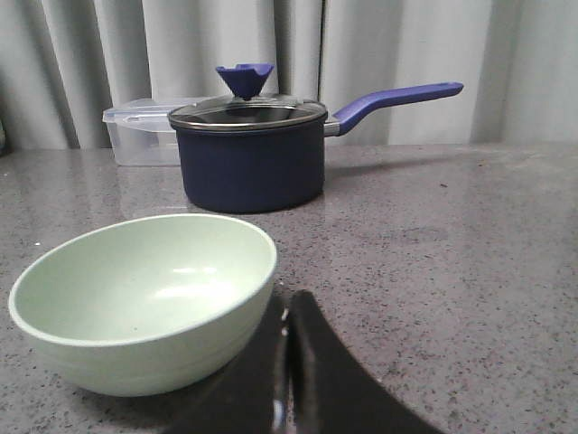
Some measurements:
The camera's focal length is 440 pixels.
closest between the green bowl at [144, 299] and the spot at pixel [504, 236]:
the green bowl at [144, 299]
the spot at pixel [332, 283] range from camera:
321 mm
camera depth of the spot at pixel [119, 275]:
301 mm
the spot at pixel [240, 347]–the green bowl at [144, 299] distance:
109 mm
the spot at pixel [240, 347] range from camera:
222 mm
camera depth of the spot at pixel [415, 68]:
684 mm
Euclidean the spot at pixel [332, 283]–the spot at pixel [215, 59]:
486 mm
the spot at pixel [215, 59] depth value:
690 mm
